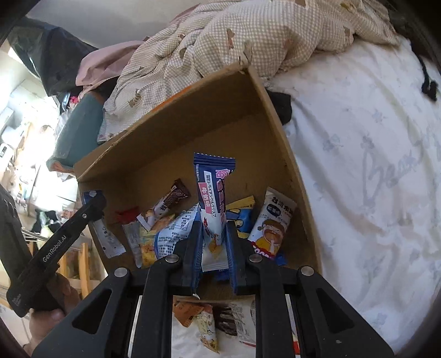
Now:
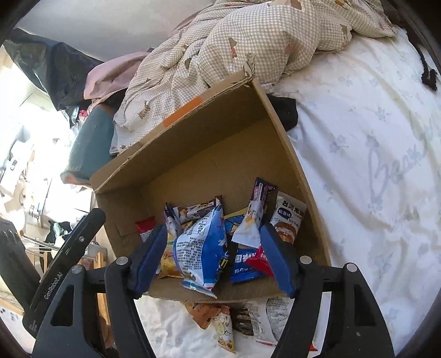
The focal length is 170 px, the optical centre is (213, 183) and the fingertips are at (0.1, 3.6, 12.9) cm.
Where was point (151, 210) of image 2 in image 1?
[135, 201]
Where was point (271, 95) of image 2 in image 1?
[266, 88]
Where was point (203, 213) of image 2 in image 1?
[187, 206]
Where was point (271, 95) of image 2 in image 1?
[265, 88]
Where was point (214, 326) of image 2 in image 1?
[196, 324]
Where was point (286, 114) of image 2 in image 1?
[280, 109]
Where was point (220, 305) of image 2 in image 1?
[202, 304]
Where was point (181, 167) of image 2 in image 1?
[168, 157]
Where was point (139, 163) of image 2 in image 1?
[124, 151]
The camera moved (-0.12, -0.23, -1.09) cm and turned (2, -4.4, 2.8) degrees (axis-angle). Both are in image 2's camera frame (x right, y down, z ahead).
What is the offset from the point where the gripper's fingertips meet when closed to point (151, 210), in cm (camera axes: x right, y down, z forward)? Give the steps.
Match in image 1: (135, 201)
Lens distortion: small
Corrected for the turn = (135, 201) rotated by (-2, 4.4, -2.8) degrees = (151, 210)
Shift in x = 151 - 151 = 0 px, too small to triangulate
Depth by eye: about 30.7 cm
Right of the camera: about -11.8 cm
Down from the camera: about 5.2 cm
Offset = (right, down, depth) - fingertips = (-11.8, 5.2, 30.7) - (0.1, 3.6, 12.9) = (-11.9, 1.6, 17.8) cm
Would the fingertips close on that exact spot? no
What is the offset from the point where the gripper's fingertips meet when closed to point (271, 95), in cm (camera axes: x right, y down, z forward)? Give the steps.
Match in image 1: (266, 88)
Lens distortion: too large to triangulate
Depth by eye: about 26.7 cm
Right of the camera: about 10.6 cm
Down from the camera: about -16.0 cm
Offset = (right, down, depth) - fingertips = (10.6, -16.0, 26.7) - (0.1, 3.6, 12.9) = (10.5, -19.6, 13.8) cm
Would the fingertips close on that exact spot? no
